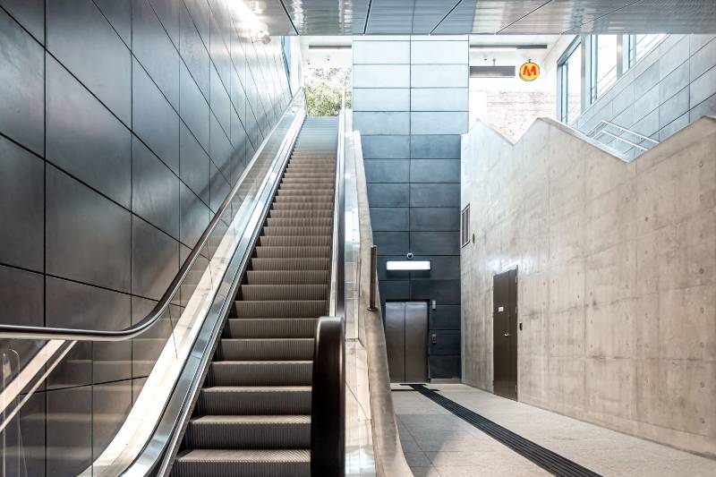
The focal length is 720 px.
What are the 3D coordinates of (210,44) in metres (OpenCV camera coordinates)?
(-1.73, -2.28, 8.44)

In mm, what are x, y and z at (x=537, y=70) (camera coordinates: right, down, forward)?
(5254, -4927, 21016)

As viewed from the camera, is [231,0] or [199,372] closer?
[199,372]

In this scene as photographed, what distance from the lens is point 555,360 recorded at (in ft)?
30.4

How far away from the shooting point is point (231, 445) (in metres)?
5.06

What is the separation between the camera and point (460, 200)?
59.5ft

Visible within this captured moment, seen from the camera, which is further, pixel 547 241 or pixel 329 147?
pixel 329 147

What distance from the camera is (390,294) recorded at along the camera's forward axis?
17750 millimetres

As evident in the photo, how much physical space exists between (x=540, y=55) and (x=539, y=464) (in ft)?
69.9

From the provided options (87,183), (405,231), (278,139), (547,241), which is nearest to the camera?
(87,183)

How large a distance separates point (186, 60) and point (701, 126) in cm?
483

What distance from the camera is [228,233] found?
7668 millimetres

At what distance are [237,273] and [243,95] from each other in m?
4.14

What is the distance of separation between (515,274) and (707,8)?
483cm

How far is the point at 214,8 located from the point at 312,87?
2481 cm

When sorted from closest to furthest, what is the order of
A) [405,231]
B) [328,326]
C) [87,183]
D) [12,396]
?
[328,326] → [12,396] → [87,183] → [405,231]

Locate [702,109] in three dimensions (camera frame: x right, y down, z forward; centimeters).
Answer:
(481, -180, 1003)

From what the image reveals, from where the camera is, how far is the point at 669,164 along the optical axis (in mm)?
6363

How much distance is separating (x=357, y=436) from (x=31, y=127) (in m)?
2.60

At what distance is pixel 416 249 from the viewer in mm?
18109

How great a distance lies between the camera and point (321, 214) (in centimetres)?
1022

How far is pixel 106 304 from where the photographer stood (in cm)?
488
